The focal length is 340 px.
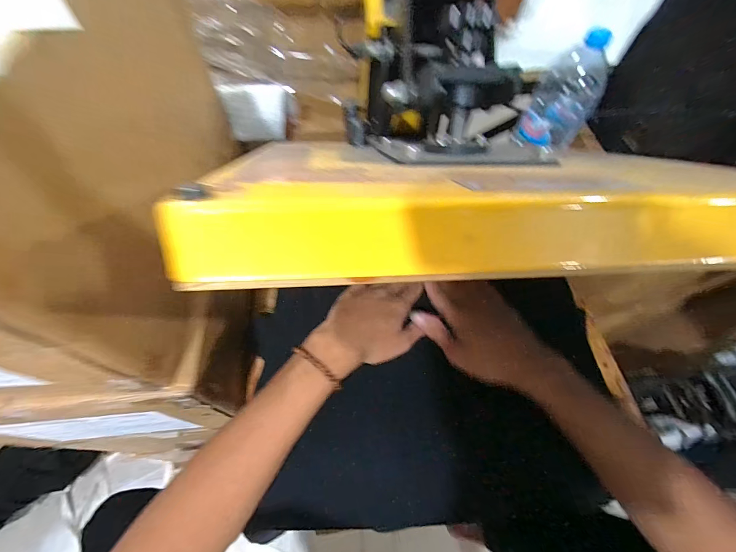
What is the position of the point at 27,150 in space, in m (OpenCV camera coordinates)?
(-0.201, -0.074, 0.202)

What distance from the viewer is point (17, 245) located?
7.71 inches

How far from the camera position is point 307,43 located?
614mm

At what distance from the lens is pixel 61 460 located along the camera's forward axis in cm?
89.8

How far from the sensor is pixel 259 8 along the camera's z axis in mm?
556

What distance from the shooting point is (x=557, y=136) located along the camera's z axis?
0.539 meters

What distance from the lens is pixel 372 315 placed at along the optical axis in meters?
0.368

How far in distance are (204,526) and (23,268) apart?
0.209 metres

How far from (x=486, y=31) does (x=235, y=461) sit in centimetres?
39.2

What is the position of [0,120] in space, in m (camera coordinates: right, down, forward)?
(-0.201, -0.085, 0.187)

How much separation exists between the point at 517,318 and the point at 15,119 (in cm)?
45.0

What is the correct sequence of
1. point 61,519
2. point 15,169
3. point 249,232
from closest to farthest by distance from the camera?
point 249,232 → point 15,169 → point 61,519

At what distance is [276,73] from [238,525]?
669 mm

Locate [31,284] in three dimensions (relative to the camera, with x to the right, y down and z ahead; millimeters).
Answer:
(-202, 5, 205)

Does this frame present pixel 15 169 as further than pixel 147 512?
No

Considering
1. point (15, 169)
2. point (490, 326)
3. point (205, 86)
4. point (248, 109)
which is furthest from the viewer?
point (248, 109)

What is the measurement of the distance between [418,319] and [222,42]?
57.2 centimetres

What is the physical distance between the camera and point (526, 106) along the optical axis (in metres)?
0.550

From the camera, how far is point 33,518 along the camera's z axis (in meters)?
0.875

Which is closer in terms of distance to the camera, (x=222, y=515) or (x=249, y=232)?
(x=249, y=232)

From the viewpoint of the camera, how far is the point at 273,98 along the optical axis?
538 mm

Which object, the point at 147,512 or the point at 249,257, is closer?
the point at 249,257

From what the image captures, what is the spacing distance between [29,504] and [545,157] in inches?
53.31
